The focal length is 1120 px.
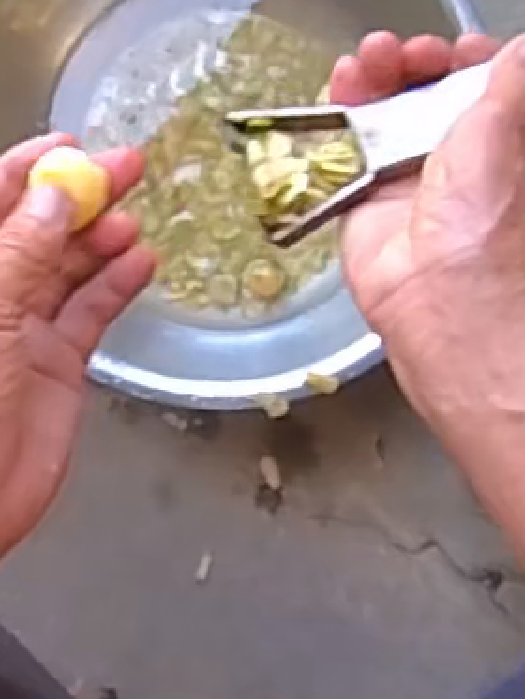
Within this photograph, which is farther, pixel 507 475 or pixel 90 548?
pixel 90 548

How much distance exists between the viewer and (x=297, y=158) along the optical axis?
1.471 ft

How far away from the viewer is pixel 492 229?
38.0cm

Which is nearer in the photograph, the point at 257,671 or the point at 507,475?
the point at 507,475

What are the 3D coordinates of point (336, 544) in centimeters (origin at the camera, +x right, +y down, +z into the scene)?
(5.5, 14.4, 82.2)

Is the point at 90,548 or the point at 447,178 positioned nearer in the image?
the point at 447,178

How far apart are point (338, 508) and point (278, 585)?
7.4cm

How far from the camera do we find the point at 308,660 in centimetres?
82.1

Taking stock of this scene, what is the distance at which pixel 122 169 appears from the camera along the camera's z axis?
43.1 cm

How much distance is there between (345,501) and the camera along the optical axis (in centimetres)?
81.2

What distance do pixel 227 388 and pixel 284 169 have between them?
0.30 meters

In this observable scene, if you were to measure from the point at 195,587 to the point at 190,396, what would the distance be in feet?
0.57

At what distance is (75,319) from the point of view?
442 millimetres

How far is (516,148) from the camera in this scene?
0.39 metres

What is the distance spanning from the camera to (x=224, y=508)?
2.721 ft

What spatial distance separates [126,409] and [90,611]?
155mm

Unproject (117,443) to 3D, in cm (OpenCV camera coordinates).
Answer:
(-10.7, 6.9, 82.9)

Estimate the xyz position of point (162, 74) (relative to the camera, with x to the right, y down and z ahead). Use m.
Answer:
(-0.072, -0.198, 0.814)

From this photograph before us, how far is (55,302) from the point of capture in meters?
0.44

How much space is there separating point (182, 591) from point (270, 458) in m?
0.12

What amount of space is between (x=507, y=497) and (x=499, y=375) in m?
0.04
